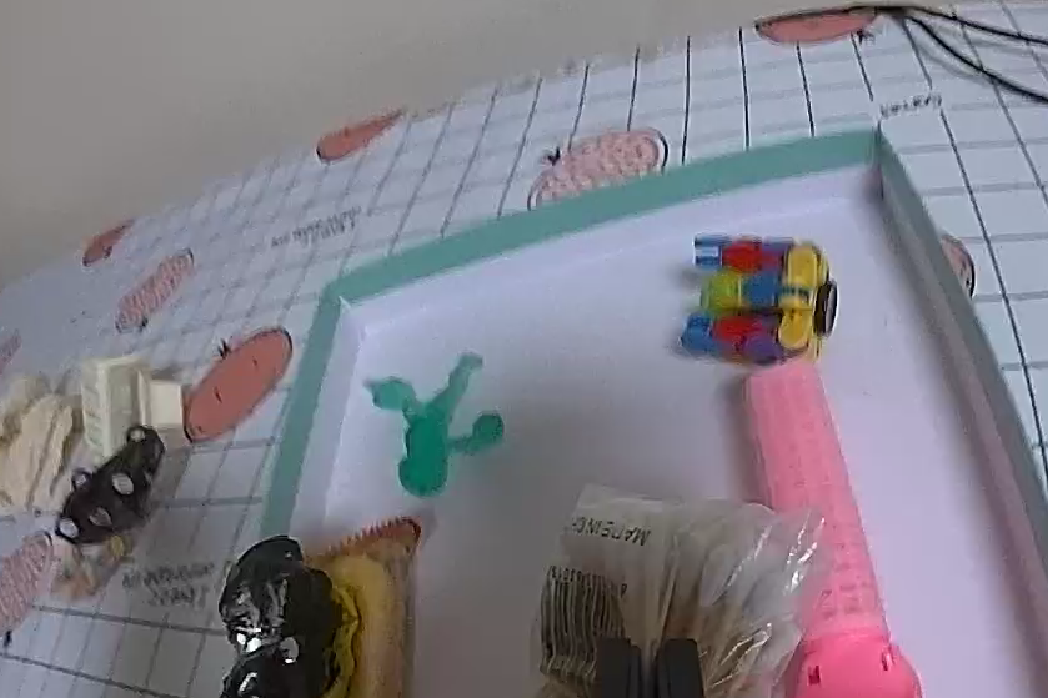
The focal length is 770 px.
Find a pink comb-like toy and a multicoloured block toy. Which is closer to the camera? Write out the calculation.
Pink comb-like toy: at (855, 689), depth ~ 15.5 cm
Multicoloured block toy: at (771, 295), depth ~ 21.4 cm
Comparison: 15.5 < 21.4
Closer to the camera: pink comb-like toy
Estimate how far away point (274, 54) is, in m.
0.448
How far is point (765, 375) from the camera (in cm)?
21.3
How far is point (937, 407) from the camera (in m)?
0.217
